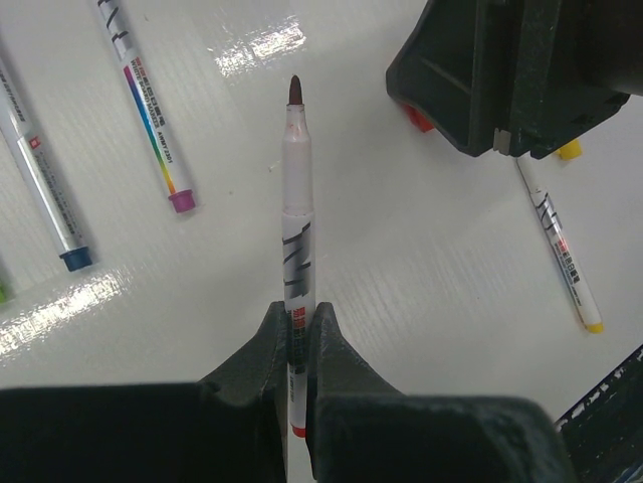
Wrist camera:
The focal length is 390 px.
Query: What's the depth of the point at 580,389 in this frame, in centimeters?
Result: approx. 24.8 cm
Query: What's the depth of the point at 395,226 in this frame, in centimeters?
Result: approx. 20.7 cm
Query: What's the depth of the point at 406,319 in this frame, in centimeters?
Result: approx. 20.9 cm
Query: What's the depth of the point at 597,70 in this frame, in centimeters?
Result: approx. 10.7 cm
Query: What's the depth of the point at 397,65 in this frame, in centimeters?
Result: approx. 18.5 cm
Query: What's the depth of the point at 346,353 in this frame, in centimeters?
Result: approx. 9.7 cm
